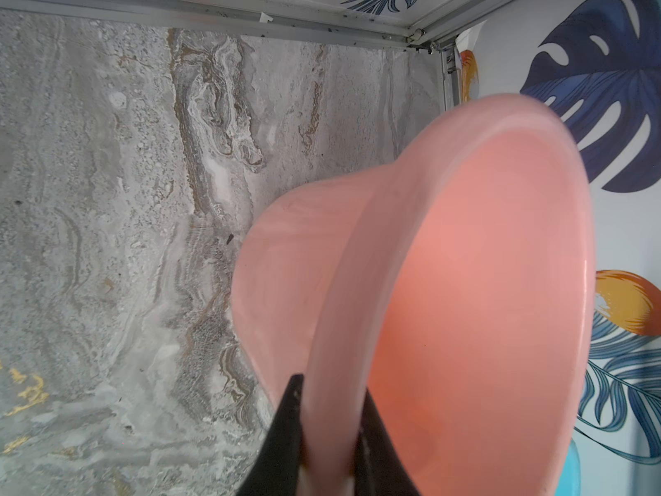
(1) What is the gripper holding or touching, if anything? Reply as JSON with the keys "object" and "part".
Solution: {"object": "pink container", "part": "rim"}
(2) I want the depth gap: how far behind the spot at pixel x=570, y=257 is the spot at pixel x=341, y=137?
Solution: 10.4 centimeters.
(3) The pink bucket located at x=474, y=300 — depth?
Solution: 21.0 centimeters.
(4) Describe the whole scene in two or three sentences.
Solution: A pink, open, round container is tilted over a grey surface with a marble-like pattern, and dark gripper fingers are at its rim. On the right is a white surface printed with blue leaves and orange shapes. A metallic strip runs along the top edge of the grey surface.
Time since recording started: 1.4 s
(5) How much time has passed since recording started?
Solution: 1.4 seconds have passed since recording started.
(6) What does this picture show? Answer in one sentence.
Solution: A gripper is at the rim of a pink plastic container on a grey marble-patterned surface, next to a white panel printed with leaves.
